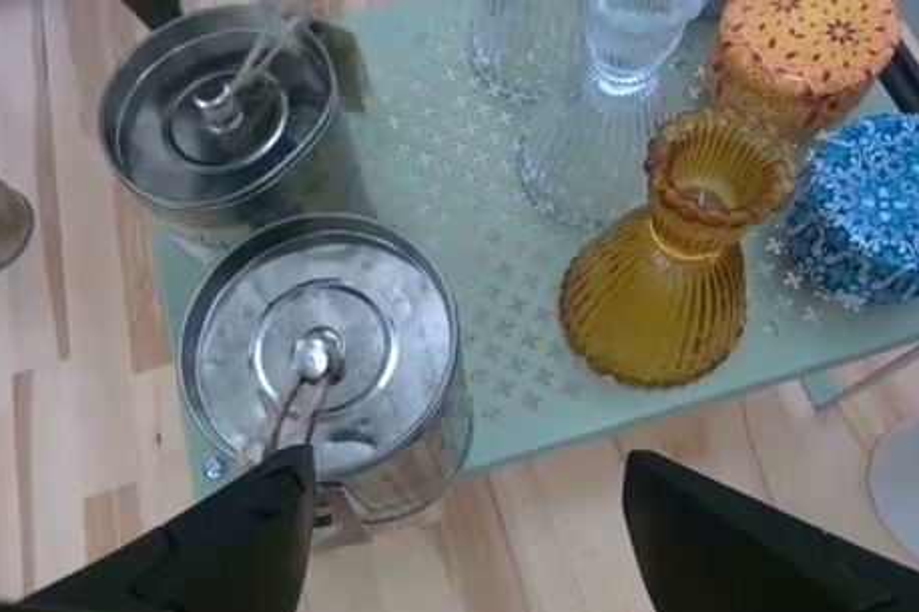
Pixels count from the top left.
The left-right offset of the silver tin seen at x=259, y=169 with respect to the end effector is 0.056 meters to the left.
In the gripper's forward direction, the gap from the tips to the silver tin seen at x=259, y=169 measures 0.111 meters.
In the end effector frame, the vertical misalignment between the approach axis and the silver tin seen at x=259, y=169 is 0.041 meters up.
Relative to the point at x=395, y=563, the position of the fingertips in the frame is higher.
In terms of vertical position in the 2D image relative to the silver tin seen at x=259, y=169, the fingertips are further down.
